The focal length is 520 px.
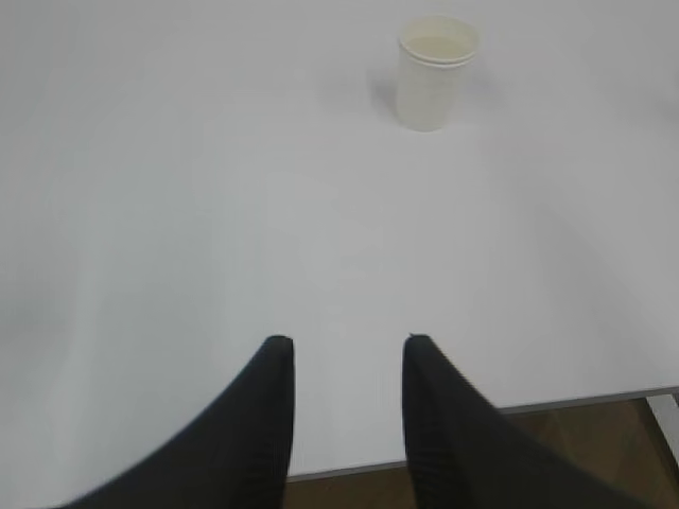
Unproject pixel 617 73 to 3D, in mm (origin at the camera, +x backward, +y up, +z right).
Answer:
(-586, 182, 310)

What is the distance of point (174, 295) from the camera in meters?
0.38

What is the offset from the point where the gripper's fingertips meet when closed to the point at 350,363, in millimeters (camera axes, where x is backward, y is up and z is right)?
(-239, -55, 5)

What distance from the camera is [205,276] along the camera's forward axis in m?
0.40

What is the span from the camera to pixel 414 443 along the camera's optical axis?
104 millimetres

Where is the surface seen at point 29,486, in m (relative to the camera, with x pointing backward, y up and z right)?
(-0.302, -0.144, -0.179)

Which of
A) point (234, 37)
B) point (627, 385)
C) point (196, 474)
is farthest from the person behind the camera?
point (234, 37)

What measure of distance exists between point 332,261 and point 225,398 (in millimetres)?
320

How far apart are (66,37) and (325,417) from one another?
1.612 ft

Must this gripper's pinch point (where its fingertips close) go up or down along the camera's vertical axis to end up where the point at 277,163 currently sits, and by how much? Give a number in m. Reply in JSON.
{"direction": "up", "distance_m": 0.098}

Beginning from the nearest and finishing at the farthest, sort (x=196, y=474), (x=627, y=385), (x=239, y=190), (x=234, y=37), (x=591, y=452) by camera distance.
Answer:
(x=196, y=474), (x=627, y=385), (x=239, y=190), (x=234, y=37), (x=591, y=452)

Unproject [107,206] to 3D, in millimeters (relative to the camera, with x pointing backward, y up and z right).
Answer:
(-429, 25, -190)

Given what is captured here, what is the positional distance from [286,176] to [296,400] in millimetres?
201

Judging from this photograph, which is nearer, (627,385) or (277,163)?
(627,385)

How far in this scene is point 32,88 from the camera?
20.13 inches

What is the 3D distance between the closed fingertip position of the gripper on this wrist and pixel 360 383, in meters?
0.24

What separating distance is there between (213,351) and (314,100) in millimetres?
284

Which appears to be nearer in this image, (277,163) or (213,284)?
(213,284)

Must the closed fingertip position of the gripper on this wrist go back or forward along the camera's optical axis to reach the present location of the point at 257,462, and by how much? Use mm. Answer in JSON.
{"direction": "back", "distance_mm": 40}

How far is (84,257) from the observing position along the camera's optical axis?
398 millimetres

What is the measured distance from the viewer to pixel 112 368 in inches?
13.68

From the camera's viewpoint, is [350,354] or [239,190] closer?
[350,354]

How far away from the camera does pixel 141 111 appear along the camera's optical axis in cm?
50.2

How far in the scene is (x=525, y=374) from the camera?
0.36 metres

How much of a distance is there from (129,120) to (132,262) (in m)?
0.17

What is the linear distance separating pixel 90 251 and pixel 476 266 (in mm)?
300

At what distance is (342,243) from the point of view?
42.1 cm
